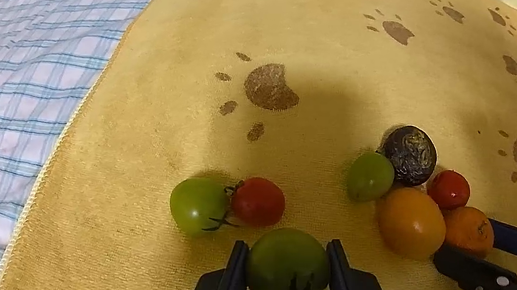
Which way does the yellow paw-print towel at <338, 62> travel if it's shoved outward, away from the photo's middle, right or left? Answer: right
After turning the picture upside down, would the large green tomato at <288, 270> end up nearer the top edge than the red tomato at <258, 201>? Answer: yes
